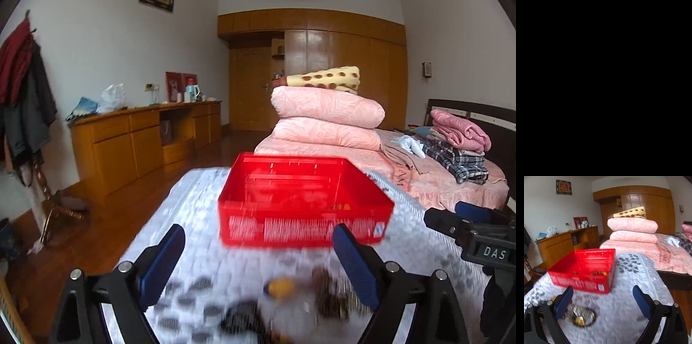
closest to cam between the red box near column 585, row 271 and the spot at column 537, row 269? Answer: the red box near column 585, row 271
does the camera sit more than 34 inches from the spot at column 596, row 259
(yes/no) Answer: no
How far is the spot at column 618, row 259 from where the picture was taken? Answer: about 16.7 inches
